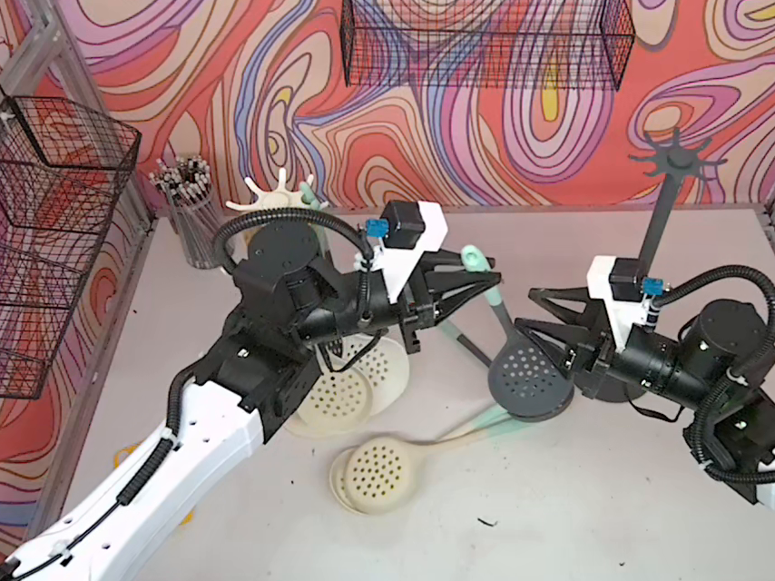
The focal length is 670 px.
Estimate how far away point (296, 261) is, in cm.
51.7
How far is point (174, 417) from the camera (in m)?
0.493
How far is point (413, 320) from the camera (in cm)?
56.4
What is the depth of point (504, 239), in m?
1.273
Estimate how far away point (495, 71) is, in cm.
106.0
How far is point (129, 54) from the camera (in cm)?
101.7
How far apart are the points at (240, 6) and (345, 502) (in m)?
0.710
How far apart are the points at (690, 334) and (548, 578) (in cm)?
40.8
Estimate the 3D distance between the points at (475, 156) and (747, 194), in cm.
52.5
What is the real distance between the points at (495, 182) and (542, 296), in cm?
56.9
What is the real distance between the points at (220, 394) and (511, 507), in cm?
50.7
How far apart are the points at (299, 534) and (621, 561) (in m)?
0.415
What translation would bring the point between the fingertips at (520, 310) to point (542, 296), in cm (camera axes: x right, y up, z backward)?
2.2, 1.4, 0.1
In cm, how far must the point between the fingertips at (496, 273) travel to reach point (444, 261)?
5.5
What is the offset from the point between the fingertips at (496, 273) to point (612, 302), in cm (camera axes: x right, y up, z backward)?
10.2, -2.6, 2.4
